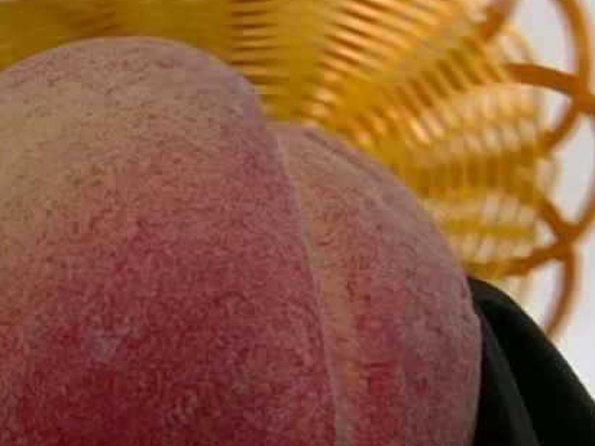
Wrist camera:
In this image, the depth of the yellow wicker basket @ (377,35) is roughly 197 mm.
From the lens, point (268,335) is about 82 mm away.
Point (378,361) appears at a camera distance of 88 mm.
